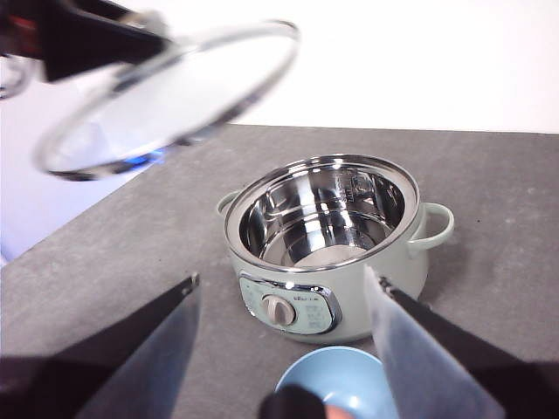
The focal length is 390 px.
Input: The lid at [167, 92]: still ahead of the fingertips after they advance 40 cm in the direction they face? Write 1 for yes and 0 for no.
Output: 0
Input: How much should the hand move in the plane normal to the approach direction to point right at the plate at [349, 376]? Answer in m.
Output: Move 0.066 m right and 0.236 m down.
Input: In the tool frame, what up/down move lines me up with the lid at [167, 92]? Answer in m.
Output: It's 0.047 m up.
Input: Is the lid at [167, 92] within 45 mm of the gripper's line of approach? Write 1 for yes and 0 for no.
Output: 0
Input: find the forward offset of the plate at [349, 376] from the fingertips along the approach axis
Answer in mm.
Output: Around 200 mm to go.
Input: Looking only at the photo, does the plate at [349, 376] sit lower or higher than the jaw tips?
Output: The plate at [349, 376] is lower in the photo.
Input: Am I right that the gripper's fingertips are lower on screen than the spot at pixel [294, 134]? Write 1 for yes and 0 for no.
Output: 1.
